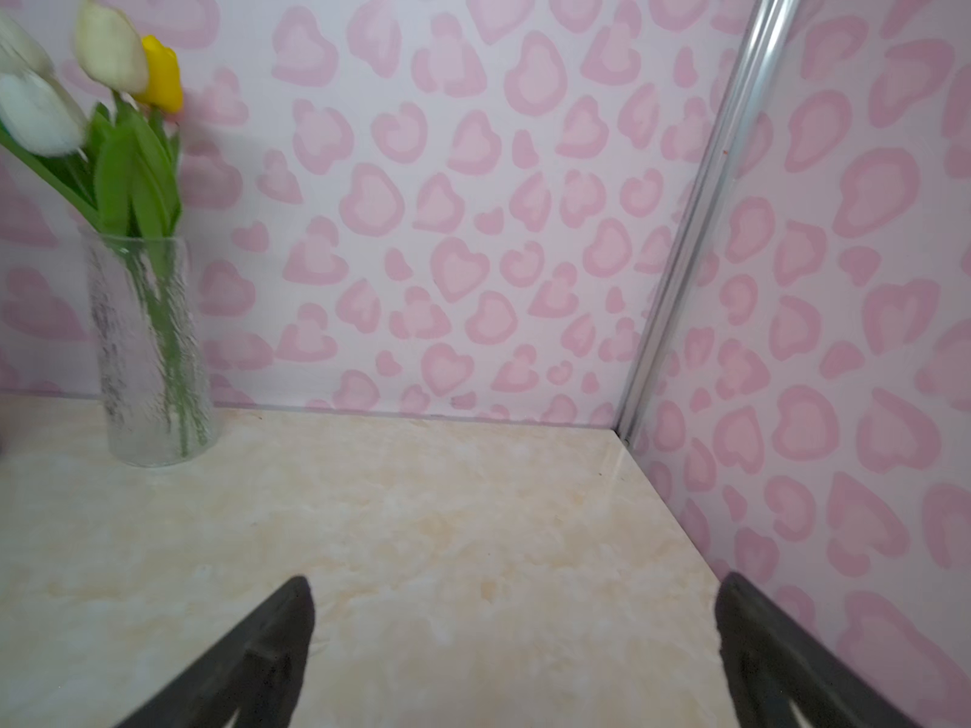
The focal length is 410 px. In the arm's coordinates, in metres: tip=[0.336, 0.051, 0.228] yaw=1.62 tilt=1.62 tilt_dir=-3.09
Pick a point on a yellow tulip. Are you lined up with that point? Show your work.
Yellow tulip: at (164, 89)
Going straight down, the gripper lands: below the picture
Offset right in the picture ≈ -0.267 m
Offset up in the picture ≈ 0.283 m
Picture right, in the arm's axes = (cos(yaw), sin(yaw)) = (cos(1.62), sin(1.62)) = (-0.049, 0.999)
Picture up, in the arm's axes = (-sin(yaw), cos(yaw)) = (-0.999, -0.049)
Move = offset right × picture right + offset up × picture up = -0.267 × (-0.049, 0.999) + 0.283 × (-0.999, -0.049) = (-0.270, -0.281) m
Goal = tip + move = (0.336, 0.051) + (-0.270, -0.281) = (0.066, -0.230) m
Distance to move = √((-0.270)² + (-0.281)²) = 0.390 m
Lined up (within 0.02 m)? 0.390 ≥ 0.02, so no
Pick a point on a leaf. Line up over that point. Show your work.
Leaf: at (116, 158)
Going straight down, the gripper lands: below the picture
Offset right in the picture ≈ -0.276 m
Offset up in the picture ≈ 0.244 m
Picture right, in the arm's axes = (cos(yaw), sin(yaw)) = (cos(1.62), sin(1.62)) = (-0.049, 0.999)
Picture up, in the arm's axes = (-sin(yaw), cos(yaw)) = (-0.999, -0.049)
Move = offset right × picture right + offset up × picture up = -0.276 × (-0.049, 0.999) + 0.244 × (-0.999, -0.049) = (-0.230, -0.288) m
Goal = tip + move = (0.336, 0.051) + (-0.230, -0.288) = (0.106, -0.237) m
Distance to move = √((-0.230)² + (-0.288)²) = 0.369 m
Lined up to begin with (within 0.02 m)? 0.369 ≥ 0.02, so no
